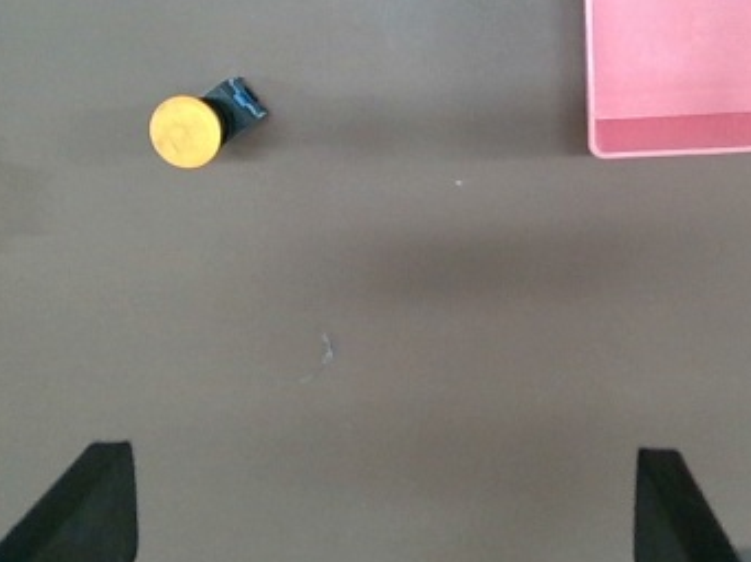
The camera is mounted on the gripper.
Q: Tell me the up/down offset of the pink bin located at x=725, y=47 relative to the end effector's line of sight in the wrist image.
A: 8.6 centimeters up
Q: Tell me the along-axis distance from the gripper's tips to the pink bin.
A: About 35.5 centimeters
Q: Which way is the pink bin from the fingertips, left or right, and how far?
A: 17.9 centimeters to the right
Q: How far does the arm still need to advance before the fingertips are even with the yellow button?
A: About 29.3 centimeters
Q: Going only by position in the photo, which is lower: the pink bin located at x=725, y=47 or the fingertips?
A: The fingertips
